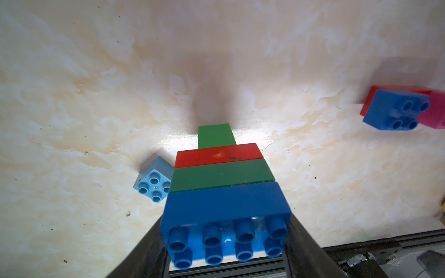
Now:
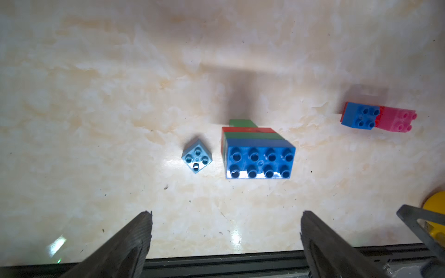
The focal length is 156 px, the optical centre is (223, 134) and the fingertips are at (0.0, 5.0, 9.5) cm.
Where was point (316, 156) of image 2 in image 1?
[322, 160]
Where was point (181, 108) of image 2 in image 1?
[121, 117]
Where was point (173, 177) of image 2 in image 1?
[134, 203]
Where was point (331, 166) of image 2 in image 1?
[341, 169]
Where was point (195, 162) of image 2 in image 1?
[154, 189]
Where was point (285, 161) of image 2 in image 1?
[272, 237]
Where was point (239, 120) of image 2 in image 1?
[211, 128]
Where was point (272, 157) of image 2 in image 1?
[247, 236]
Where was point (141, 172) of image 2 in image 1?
[90, 201]
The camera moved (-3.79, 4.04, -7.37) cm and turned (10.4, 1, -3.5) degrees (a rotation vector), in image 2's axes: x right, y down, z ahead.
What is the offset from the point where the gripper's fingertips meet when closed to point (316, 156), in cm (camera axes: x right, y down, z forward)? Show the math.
Same point in image 1: (322, 160)
Lens distortion: small
With the camera's turn undone = (322, 160) rotated by (-10.4, -1, 3.5) degrees = (321, 196)
Parallax in y = 196 - 156 = 40 px
Pixels from centre = 196 - 134 = 62 px
Depth = (focal length * move down - pixels from centre * move ahead) / parallax = (156 * 4.04 - 62 * (-7.37)) / 40 = (630.24 - (-456.94)) / 40 = 1087.18 / 40 = 27.2 cm
Right of the camera ~ 16.3 cm
Down from the camera ~ 3.5 cm
Offset = (right, down, depth) - fingertips = (16.3, 3.5, 27.2) - (0.0, 5.0, 9.5) = (16.3, -1.5, 17.7) cm
Would the fingertips close on that exact spot? no
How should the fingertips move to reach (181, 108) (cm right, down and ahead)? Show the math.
Same point in image 1: (121, 117)
Lens distortion: small
With the camera's turn undone = (121, 117) rotated by (-10.4, -1, 3.5) degrees = (118, 139)
Parallax in x = 118 - 181 = -63 px
Pixels from centre = 118 - 223 = -105 px
Depth = (focal length * move right - pixels from centre * move ahead) / parallax = (156 * (-3.79) - (-105) * (-7.37)) / (-63) = (-591.24 - 773.85) / (-63) = -1365.09 / (-63) = 21.7 cm
Right of the camera = (x - centre x) * depth / focal length = (181 - 223) * 21.7 / 156 = -5.8 cm
Down from the camera = (y - centre y) * depth / focal length = (108 - 134) * 21.7 / 156 = -3.6 cm
Offset = (right, down, depth) - fingertips = (-5.8, -3.6, 21.7) - (0.0, 5.0, 9.5) = (-5.8, -8.6, 12.2) cm
Would the fingertips close on that exact spot? no
